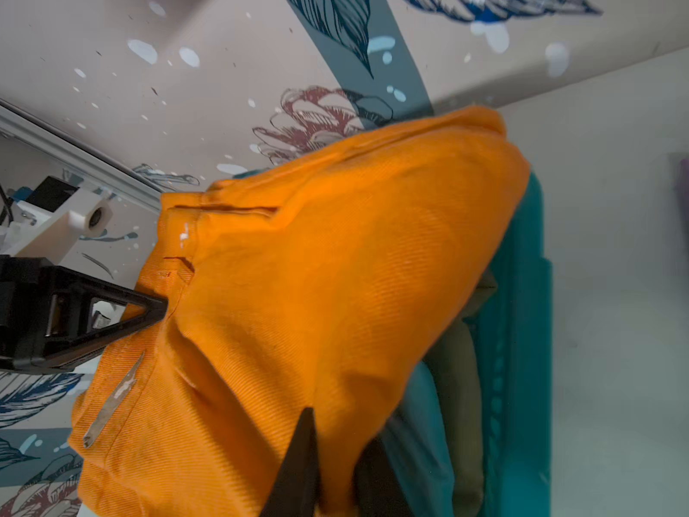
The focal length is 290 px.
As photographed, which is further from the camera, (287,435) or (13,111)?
(13,111)

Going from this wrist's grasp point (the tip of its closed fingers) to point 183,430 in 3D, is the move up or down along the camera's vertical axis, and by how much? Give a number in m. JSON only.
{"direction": "down", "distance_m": 0.042}

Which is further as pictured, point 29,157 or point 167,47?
point 29,157

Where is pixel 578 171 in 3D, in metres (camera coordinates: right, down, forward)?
(0.195, -0.068, 0.251)

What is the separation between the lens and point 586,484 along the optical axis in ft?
0.59

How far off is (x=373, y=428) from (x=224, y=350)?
12.2 centimetres

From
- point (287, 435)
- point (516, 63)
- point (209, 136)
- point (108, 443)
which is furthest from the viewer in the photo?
point (209, 136)

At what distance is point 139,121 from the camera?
0.46 metres

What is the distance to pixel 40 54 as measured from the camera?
37.7 cm

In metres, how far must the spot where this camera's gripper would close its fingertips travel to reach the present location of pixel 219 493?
0.09

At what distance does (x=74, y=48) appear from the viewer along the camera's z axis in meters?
0.36

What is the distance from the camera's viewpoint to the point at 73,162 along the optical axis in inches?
21.19

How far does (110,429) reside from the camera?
19.7cm

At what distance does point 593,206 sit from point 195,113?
0.49 meters

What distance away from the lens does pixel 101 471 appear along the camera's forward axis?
7.52 inches

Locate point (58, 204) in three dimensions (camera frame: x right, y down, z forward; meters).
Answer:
(-0.204, -0.036, 0.197)

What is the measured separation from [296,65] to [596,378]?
37.9 centimetres

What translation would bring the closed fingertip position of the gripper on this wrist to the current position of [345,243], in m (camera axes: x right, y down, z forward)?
(0.004, -0.057, 0.053)

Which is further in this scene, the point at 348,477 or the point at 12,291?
the point at 12,291

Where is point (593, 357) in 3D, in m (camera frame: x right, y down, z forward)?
(0.165, 0.061, 0.201)

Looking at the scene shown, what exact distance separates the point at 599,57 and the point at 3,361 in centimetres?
50.3

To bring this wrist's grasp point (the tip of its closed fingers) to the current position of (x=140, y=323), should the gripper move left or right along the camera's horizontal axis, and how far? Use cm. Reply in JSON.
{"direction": "left", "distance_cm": 15.5}

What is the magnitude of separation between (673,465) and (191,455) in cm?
26.3

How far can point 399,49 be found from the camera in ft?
0.96

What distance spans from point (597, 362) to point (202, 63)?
1.550 feet

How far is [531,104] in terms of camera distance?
0.978 feet

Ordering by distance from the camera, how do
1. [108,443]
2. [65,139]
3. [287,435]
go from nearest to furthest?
[287,435]
[108,443]
[65,139]
